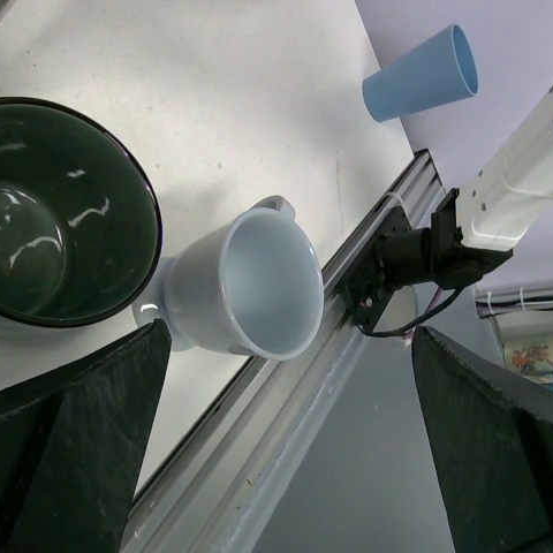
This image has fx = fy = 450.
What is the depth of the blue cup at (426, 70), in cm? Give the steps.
True span ≈ 14.0 cm
Edges: (363, 88), (472, 58)
Span in pixels = √((472 − 363)² + (88 − 58)²) = 113 px
Depth = focal length × true span / span in pixels = 450 × 14.0 / 113 = 55.8 cm
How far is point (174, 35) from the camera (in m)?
0.35
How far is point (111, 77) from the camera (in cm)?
29.9
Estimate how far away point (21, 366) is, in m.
0.23
